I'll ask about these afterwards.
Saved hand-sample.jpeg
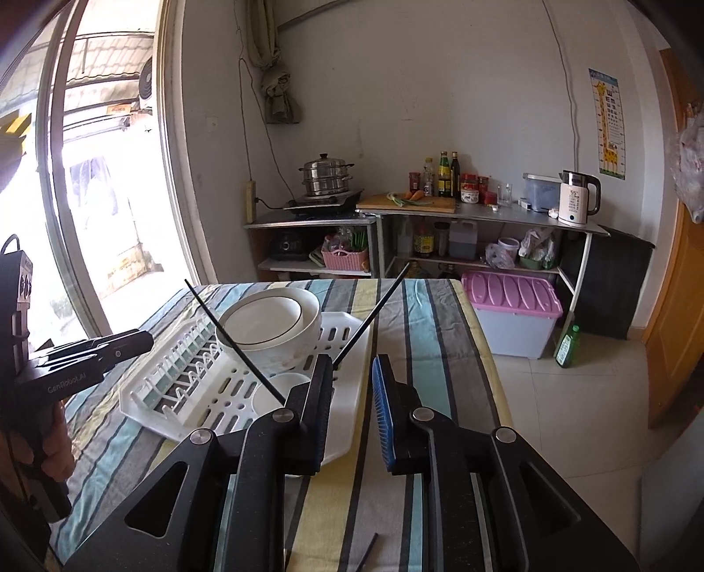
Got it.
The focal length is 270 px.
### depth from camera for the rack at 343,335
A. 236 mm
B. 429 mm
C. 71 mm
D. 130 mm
B. 429 mm

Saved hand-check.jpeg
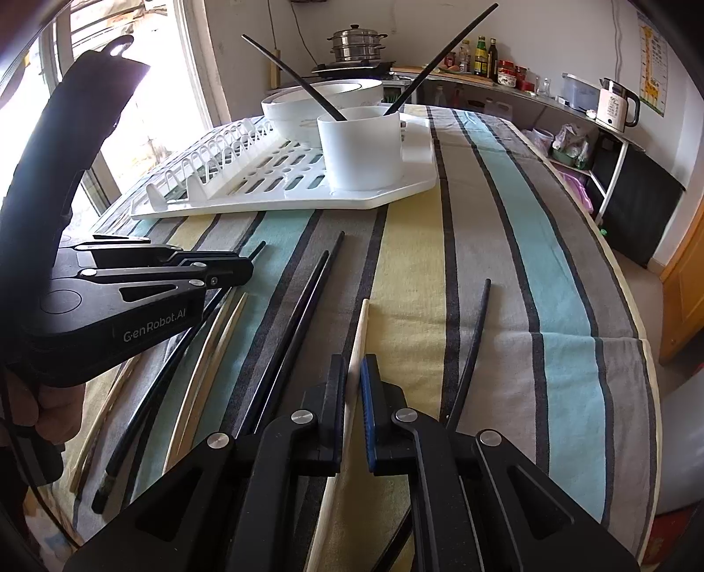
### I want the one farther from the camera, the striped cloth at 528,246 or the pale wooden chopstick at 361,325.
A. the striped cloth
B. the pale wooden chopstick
A. the striped cloth

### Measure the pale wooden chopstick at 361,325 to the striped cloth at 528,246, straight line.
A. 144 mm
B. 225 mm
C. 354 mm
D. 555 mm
A. 144 mm

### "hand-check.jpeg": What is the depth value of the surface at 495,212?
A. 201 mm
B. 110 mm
A. 201 mm

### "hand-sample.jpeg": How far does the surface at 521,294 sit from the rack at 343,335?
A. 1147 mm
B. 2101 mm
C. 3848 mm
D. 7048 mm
A. 1147 mm

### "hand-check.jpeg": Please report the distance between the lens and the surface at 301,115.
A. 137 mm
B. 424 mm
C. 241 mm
C. 241 mm

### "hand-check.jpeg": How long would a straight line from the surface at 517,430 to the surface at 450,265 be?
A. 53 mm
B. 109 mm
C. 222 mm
B. 109 mm

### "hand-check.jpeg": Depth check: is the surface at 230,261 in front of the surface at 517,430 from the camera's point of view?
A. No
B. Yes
A. No

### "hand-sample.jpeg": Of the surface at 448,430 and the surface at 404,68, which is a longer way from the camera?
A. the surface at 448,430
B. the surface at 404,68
B. the surface at 404,68

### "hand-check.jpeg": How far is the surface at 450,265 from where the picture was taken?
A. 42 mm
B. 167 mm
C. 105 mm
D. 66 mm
B. 167 mm

